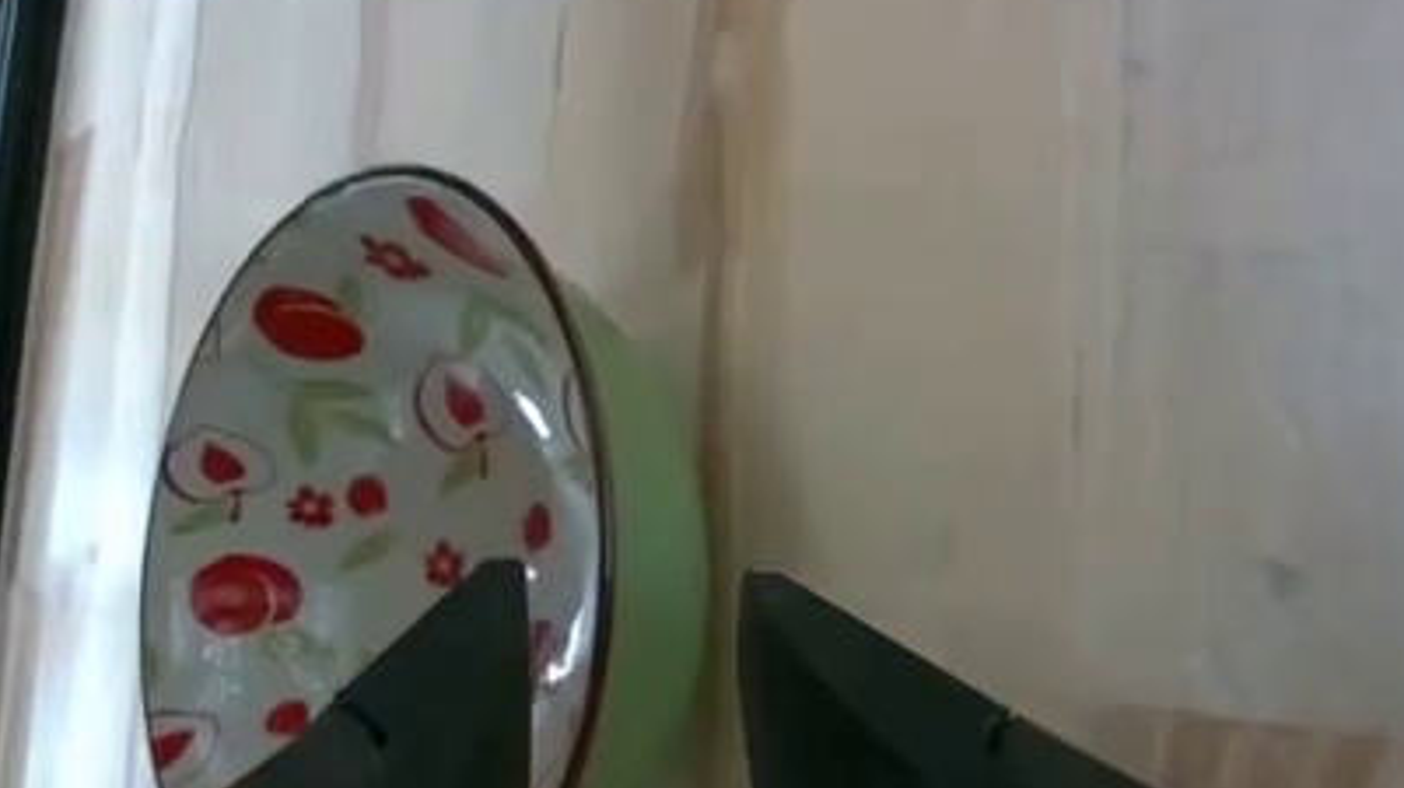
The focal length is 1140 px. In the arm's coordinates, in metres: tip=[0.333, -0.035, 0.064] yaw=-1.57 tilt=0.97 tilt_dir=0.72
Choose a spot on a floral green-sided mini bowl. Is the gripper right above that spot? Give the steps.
Floral green-sided mini bowl: pixel (411, 499)
Where the gripper would land: (935, 665)
Error right in the image: about -0.083 m
Error up in the image: about 0.033 m
Image right, in the arm's axes = (cos(yaw), sin(yaw)) = (cos(-1.57), sin(-1.57)) = (0.001, -1.000)
Image up, in the arm's axes = (-sin(yaw), cos(yaw)) = (1.000, 0.001)
Move = error right * image right + error up * image up = -0.083 * (0.001, -1.000) + 0.033 * (1.000, 0.001) = (0.033, 0.083) m
New position = tip + move = (0.333, -0.035) + (0.033, 0.083) = (0.366, 0.048) m
Length of the move = sqrt(0.033^2 + 0.083^2) = 0.089 m
Lined up (within 0.02 m)? 0.089 >= 0.02, so no
